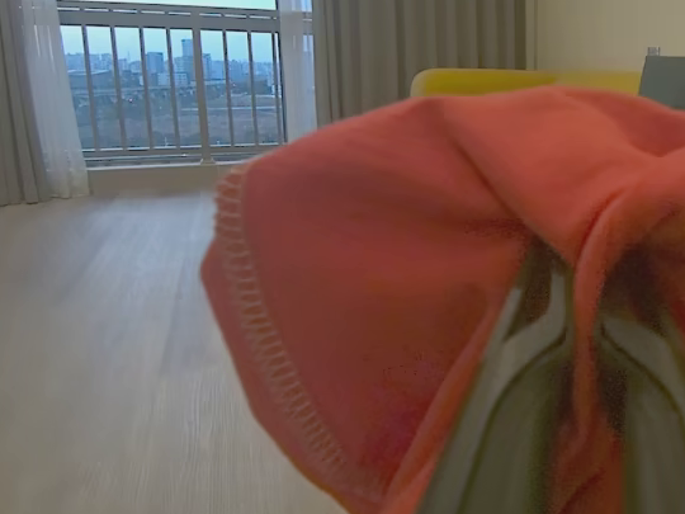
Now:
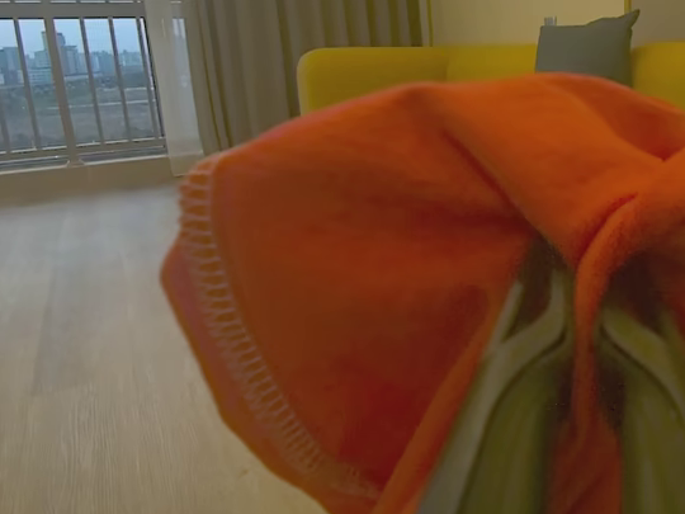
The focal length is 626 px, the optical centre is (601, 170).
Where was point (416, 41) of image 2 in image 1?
[521, 65]
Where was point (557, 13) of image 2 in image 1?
[662, 43]
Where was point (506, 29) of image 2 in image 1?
[610, 57]
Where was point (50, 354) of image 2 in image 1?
[178, 337]
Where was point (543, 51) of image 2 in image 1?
[646, 80]
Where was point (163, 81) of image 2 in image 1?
[289, 91]
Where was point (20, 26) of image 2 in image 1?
[171, 35]
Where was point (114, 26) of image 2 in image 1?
[252, 39]
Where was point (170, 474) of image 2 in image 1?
[279, 462]
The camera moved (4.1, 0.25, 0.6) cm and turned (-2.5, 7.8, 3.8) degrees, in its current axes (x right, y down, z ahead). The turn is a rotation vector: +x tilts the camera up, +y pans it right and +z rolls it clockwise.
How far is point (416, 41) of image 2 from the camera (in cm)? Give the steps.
Same point in image 1: (521, 65)
Lens distortion: small
With the camera's turn undone = (521, 65) rotated by (2.5, -7.8, -3.8) degrees = (423, 42)
Parallax in x = 423 − 416 = 7 px, too small to triangulate
Estimated depth ≈ 393.5 cm
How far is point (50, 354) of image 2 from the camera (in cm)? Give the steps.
Same point in image 1: (178, 337)
Lens distortion: too large to triangulate
Estimated depth ≈ 138.2 cm
